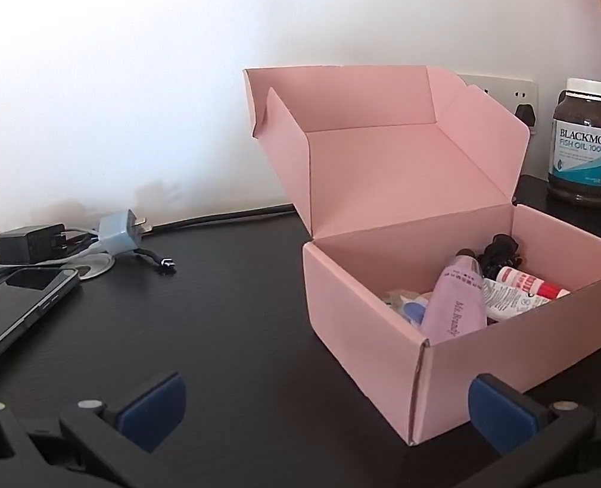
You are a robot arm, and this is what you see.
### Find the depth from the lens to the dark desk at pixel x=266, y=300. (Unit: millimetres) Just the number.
314

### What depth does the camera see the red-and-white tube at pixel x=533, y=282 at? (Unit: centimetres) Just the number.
26.1

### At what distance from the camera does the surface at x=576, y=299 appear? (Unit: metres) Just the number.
0.188

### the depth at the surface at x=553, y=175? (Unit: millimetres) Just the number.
519

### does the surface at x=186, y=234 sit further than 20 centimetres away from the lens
yes

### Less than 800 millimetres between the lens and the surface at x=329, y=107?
yes

